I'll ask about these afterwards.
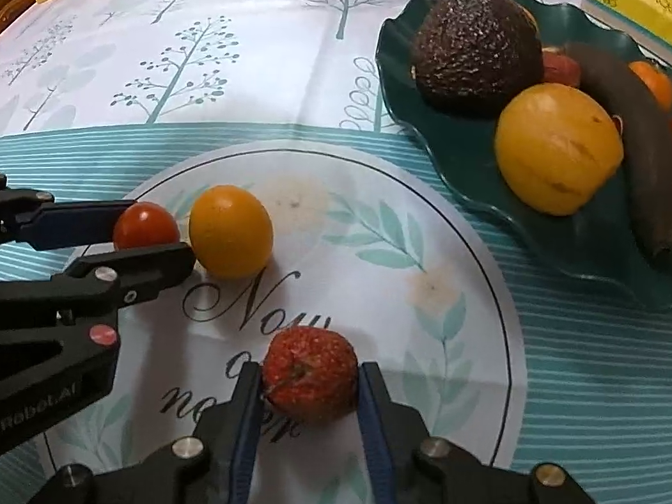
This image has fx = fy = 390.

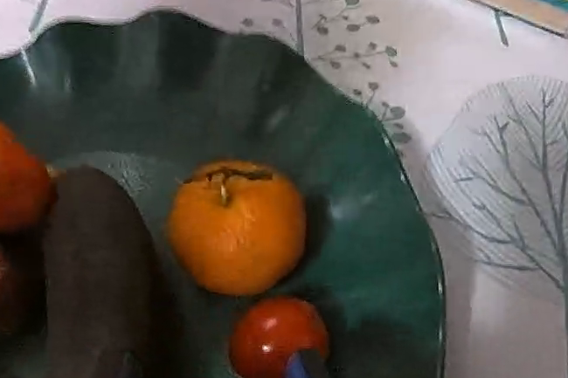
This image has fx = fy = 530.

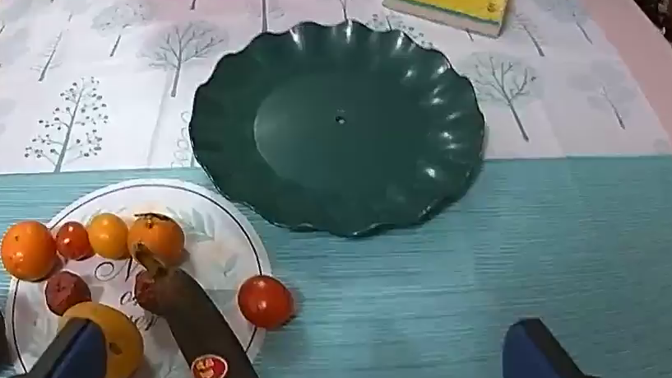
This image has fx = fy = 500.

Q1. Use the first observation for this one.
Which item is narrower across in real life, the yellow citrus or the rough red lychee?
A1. The rough red lychee.

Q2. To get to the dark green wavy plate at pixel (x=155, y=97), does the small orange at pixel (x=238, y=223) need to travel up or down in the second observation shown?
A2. Up.

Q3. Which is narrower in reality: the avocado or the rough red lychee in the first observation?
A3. The rough red lychee.

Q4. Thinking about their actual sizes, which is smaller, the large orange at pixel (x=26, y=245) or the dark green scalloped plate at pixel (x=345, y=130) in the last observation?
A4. The large orange.

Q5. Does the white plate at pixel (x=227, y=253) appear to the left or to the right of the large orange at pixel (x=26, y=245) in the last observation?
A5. Right.

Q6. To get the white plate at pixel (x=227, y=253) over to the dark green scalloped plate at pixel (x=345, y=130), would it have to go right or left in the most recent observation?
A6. Right.

